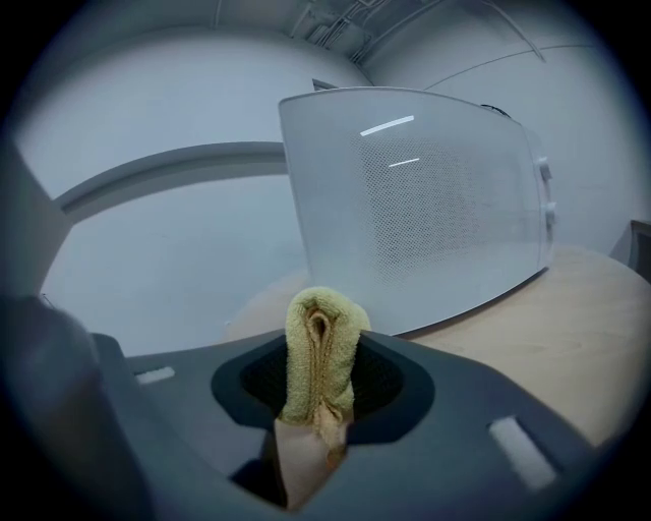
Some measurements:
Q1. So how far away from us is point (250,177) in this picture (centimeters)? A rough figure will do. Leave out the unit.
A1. 88

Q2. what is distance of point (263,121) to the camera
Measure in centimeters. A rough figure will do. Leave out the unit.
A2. 74

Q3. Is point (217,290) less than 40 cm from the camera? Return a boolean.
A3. false

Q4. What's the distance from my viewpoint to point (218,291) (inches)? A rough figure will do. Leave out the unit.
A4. 32

